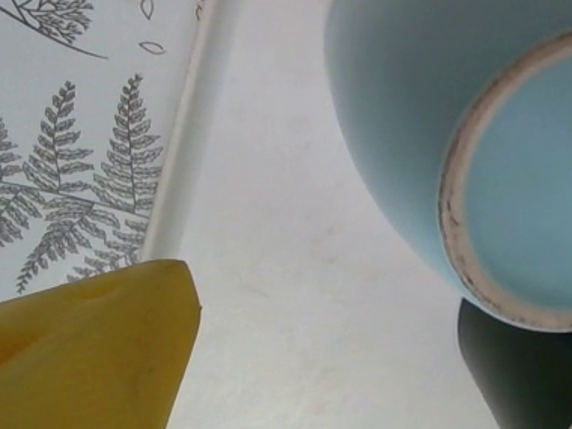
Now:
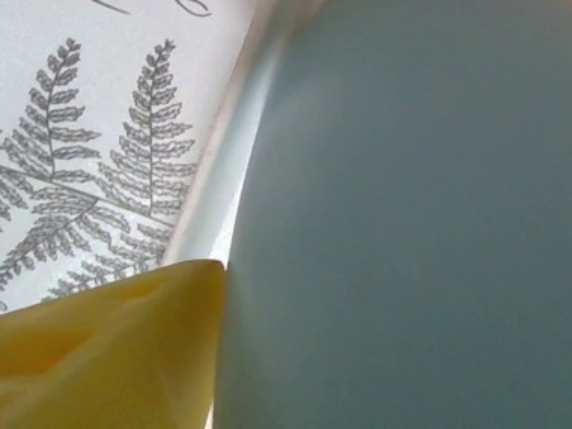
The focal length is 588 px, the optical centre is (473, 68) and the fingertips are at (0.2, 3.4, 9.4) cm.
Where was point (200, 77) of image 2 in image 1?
[162, 98]
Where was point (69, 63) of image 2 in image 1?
[68, 100]
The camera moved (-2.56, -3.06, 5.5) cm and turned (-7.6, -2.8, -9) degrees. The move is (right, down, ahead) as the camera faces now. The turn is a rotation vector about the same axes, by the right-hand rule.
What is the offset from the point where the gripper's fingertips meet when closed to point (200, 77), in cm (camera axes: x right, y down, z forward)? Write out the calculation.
Same point in image 1: (162, 98)
Lens distortion: small
Without the rotation = (162, 98) rotated by (7.6, 2.8, 9) degrees = (201, -26)
Parallax in y = -26 - 77 = -103 px
Pixels from centre = -26 - 68 = -94 px
Depth = (focal length * move down - pixels from centre * move ahead) / parallax = (588 * (-3.06) - (-94) * 5.5) / (-103) = (-1799.28 - (-517)) / (-103) = -1282.28 / (-103) = 12.4 cm
Right of the camera = (x - centre x) * depth / focal length = (200 - 473) * 12.4 / 588 = -5.8 cm
Down from the camera = (y - centre y) * depth / focal length = (77 - 68) * 12.4 / 588 = 0.2 cm
From the fingertips = (right, down, depth) - fingertips = (-5.8, 0.2, 12.4) - (0.2, 3.4, 9.4) = (-6.0, -3.2, 3.0) cm
Would closing now pinch that exact spot? no
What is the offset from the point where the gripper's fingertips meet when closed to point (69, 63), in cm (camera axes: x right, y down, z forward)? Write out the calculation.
Same point in image 1: (68, 100)
Lens distortion: small
Without the rotation = (68, 100) rotated by (7.6, 2.8, 9) degrees = (112, -38)
Parallax in y = -38 - 63 = -101 px
Pixels from centre = -38 - 68 = -106 px
Depth = (focal length * move down - pixels from centre * move ahead) / parallax = (588 * (-3.06) - (-106) * 5.5) / (-101) = (-1799.28 - (-583)) / (-101) = -1216.28 / (-101) = 12.0 cm
Right of the camera = (x - centre x) * depth / focal length = (69 - 473) * 12.0 / 588 = -8.2 cm
Down from the camera = (y - centre y) * depth / focal length = (63 - 68) * 12.0 / 588 = -0.1 cm
From the fingertips = (right, down, depth) - fingertips = (-8.2, -0.1, 12.0) - (0.2, 3.4, 9.4) = (-8.4, -3.5, 2.6) cm
Would closing now pinch that exact spot? no
